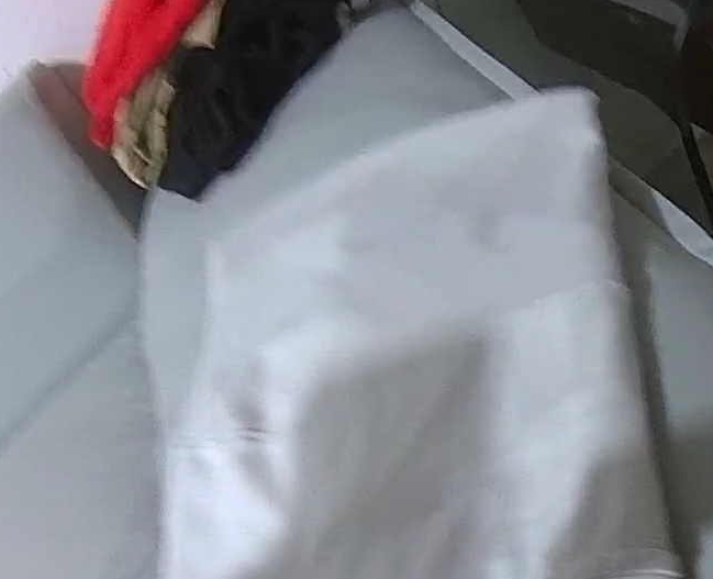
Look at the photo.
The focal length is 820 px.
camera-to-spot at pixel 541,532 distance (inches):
8.3
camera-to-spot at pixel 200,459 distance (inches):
13.9
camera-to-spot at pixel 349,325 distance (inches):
13.0
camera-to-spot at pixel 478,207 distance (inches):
13.2
